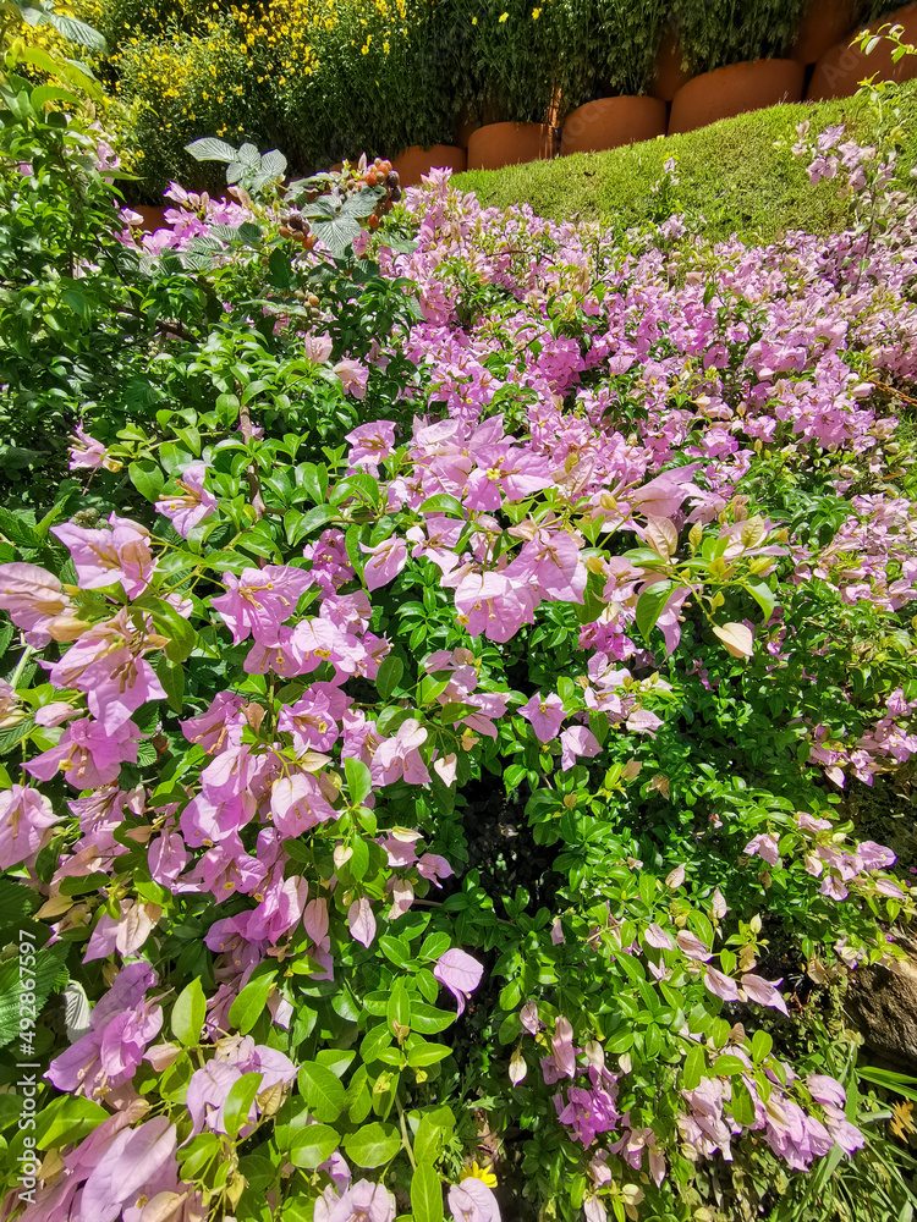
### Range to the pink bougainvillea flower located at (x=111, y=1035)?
9.6 inches

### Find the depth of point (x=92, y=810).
10.4 inches

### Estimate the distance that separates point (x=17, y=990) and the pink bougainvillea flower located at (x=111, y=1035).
1.5 inches

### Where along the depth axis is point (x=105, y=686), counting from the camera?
9.1 inches

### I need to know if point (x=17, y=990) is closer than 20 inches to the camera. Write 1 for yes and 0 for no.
1

